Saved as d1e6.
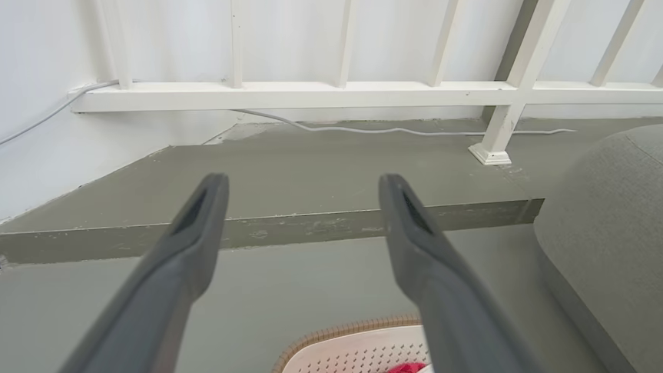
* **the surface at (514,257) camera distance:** 779 millimeters
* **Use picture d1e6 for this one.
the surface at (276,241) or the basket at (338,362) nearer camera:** the basket at (338,362)
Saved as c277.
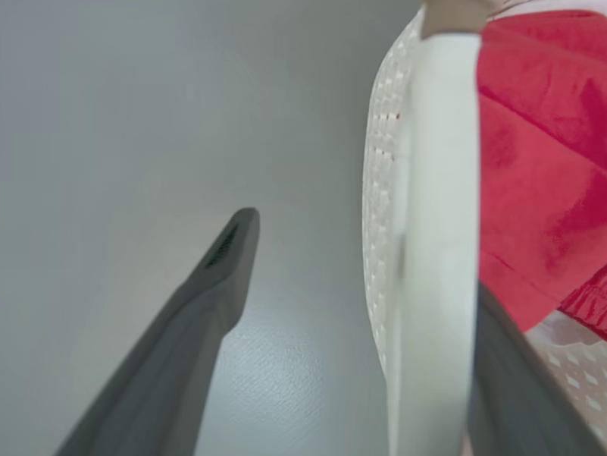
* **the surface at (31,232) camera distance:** 228 millimeters
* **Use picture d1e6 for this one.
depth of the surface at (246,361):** 552 millimeters
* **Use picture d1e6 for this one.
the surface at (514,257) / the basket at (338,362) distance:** 462 millimeters
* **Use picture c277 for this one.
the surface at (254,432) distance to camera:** 249 millimeters
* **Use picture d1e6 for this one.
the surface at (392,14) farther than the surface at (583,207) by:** 283 millimeters
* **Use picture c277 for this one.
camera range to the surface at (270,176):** 221 millimeters
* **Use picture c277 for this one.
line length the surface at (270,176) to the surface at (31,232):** 149 millimeters
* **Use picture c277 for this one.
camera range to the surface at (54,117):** 213 millimeters
